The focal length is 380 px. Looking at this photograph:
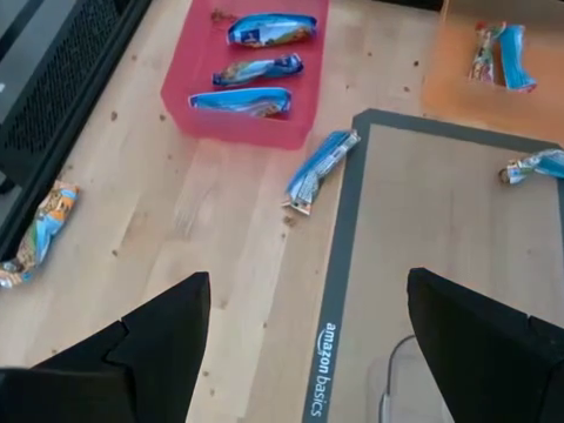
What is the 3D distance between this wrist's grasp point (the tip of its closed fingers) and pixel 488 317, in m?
0.049

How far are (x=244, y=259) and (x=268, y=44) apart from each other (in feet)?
1.070

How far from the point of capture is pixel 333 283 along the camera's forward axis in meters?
0.429

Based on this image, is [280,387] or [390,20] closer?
[280,387]

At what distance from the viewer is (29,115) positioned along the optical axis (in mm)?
834

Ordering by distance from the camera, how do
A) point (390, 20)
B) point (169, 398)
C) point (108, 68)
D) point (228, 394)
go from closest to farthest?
point (169, 398) → point (228, 394) → point (108, 68) → point (390, 20)

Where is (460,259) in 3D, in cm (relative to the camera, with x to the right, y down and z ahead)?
(20.7, 5.5, 44.7)

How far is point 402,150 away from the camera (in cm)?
50.6

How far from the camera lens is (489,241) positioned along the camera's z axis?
457mm

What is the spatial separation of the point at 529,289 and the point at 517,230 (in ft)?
0.235

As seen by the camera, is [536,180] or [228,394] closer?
[228,394]

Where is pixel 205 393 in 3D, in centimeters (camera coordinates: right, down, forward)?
(-7.8, 18.3, 37.7)

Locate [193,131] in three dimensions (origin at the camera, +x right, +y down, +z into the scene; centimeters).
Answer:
(-11.7, -10.5, 49.7)

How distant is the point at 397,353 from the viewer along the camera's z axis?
0.401 metres

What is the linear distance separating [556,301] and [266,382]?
0.336 metres

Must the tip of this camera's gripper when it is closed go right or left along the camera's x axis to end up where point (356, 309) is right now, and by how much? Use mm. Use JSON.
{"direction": "right", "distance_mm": 75}

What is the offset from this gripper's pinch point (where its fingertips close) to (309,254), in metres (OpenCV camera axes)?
(0.025, 0.029, 0.332)

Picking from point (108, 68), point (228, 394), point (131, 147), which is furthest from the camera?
point (108, 68)

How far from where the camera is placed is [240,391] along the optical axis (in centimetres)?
37.9

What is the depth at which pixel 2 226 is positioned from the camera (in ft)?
1.378

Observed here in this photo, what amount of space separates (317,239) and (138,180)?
235 mm

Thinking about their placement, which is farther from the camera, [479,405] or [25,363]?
[25,363]

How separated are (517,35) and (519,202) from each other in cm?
24.8

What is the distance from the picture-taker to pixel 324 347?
0.401 meters

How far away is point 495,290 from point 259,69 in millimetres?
399

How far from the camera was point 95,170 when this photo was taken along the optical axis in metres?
0.474

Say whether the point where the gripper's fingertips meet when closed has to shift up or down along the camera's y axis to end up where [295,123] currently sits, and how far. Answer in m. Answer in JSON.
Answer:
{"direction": "up", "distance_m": 0.122}
